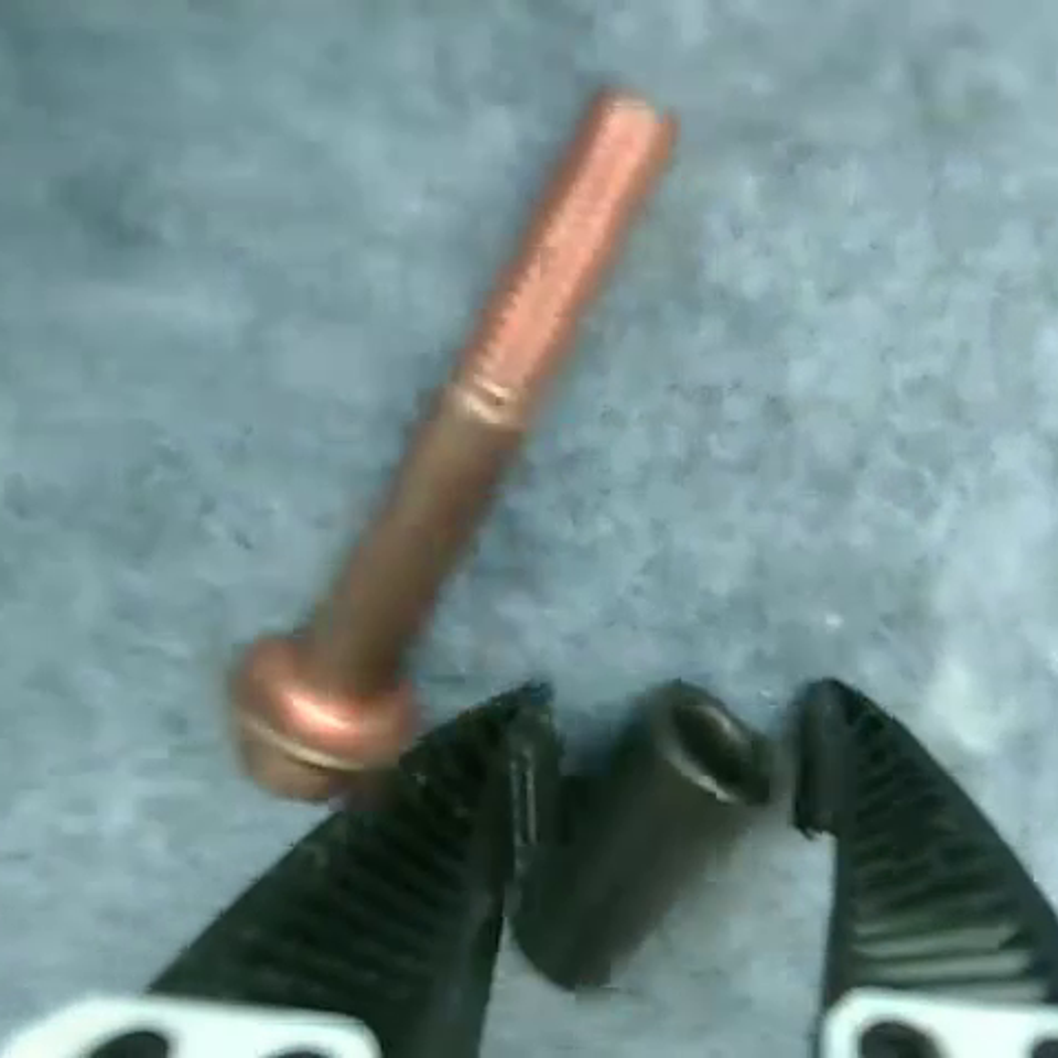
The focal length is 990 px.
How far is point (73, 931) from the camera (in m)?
0.128
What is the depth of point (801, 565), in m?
0.109
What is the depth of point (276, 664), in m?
0.101
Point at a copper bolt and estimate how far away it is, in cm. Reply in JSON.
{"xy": [457, 422], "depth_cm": 9.1}
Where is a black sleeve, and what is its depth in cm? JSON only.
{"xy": [635, 849], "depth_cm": 10.8}
